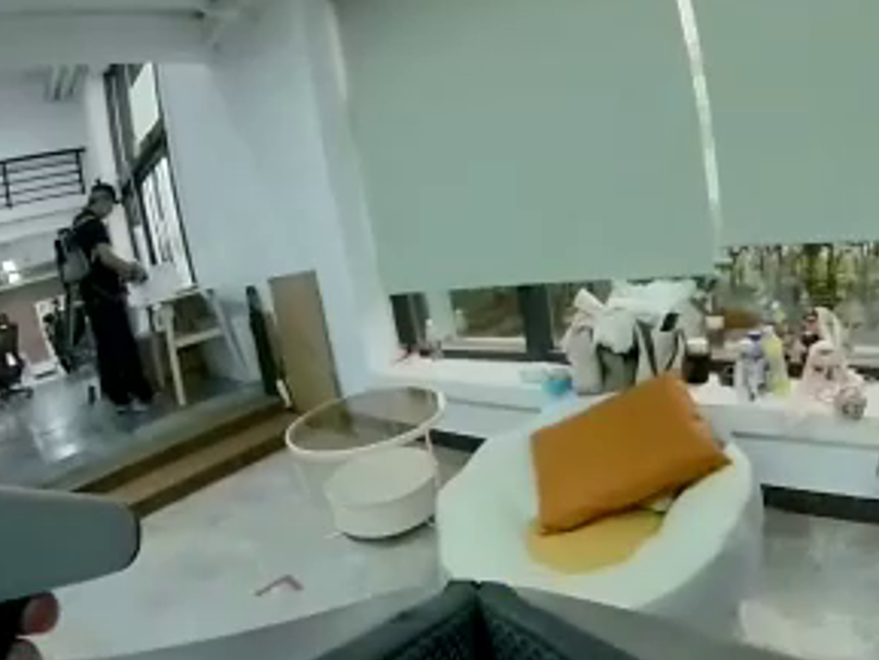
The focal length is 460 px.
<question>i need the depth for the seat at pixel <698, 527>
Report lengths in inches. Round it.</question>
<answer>38 in.</answer>
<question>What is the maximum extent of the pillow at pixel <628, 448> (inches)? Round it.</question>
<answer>20 in.</answer>
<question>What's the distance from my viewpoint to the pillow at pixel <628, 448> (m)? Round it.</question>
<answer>1.23 m.</answer>
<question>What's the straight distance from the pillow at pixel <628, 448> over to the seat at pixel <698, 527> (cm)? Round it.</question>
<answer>31 cm.</answer>
